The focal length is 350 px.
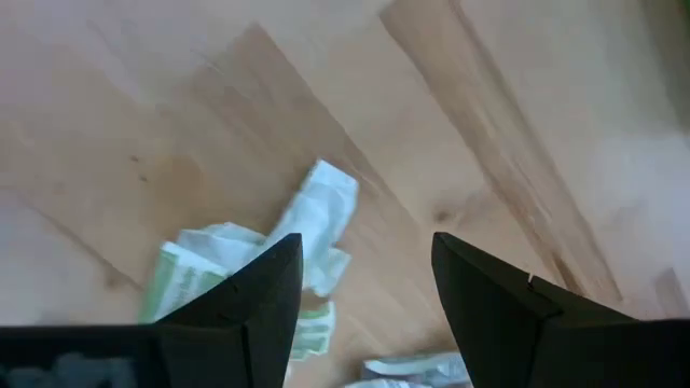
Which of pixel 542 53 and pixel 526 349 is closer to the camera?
pixel 526 349

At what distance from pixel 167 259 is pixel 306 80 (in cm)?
7.3

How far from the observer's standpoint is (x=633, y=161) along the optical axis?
14.7 cm

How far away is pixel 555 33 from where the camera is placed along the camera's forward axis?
12.2 cm

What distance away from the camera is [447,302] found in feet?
0.312

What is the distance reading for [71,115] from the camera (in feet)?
0.326

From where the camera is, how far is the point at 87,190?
4.19 inches

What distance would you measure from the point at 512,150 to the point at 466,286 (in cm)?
7.1

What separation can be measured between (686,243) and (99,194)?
0.252 meters

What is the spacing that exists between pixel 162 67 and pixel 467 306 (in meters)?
0.105

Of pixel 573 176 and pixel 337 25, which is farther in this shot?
pixel 573 176

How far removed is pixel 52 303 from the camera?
0.377 feet

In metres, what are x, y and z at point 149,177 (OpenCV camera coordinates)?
(-0.061, -0.004, 0.109)

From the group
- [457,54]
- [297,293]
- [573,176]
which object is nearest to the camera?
[297,293]

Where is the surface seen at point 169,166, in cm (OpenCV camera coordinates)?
(-5.4, -0.8, 10.9)

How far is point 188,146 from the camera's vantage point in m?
0.108

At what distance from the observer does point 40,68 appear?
0.309 feet

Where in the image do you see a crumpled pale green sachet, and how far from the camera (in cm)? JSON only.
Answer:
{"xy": [318, 220], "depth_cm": 12.2}
